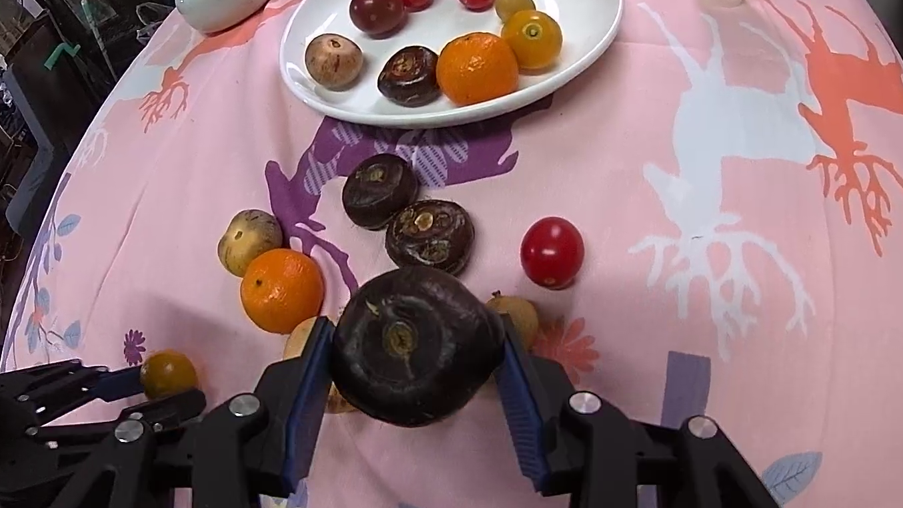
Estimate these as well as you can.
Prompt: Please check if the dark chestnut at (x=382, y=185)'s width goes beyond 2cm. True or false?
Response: True.

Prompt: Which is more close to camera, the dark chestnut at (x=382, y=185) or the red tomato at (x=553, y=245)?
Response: red tomato

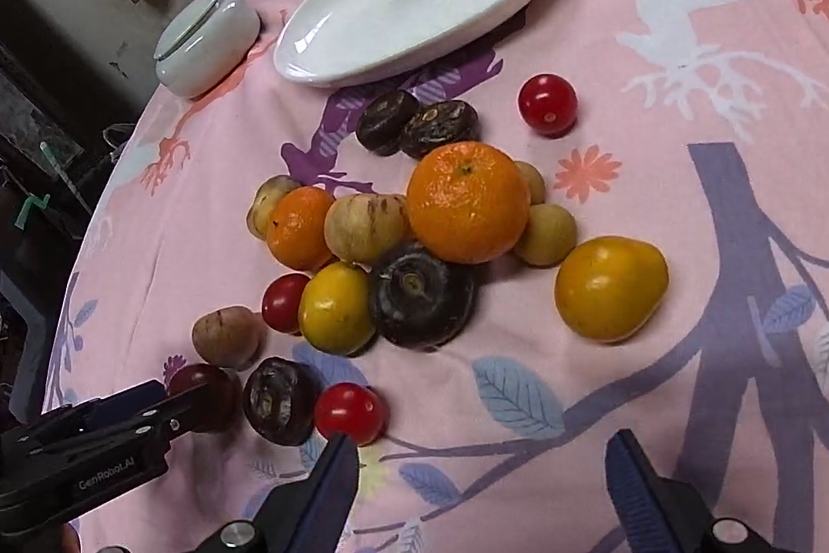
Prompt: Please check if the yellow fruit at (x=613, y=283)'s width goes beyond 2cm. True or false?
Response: True.

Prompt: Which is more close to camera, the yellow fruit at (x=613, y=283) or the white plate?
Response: yellow fruit

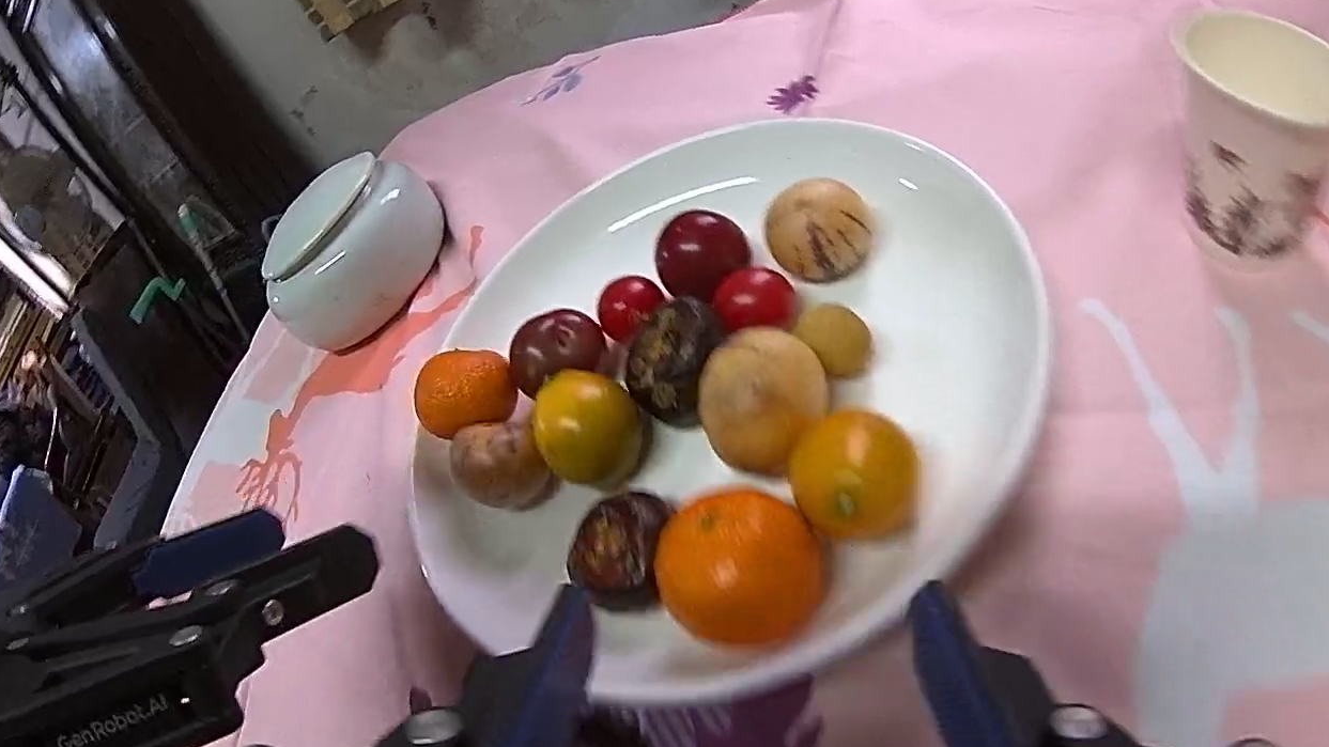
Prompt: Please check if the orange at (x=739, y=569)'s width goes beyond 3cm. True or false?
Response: True.

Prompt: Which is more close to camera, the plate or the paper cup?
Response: paper cup

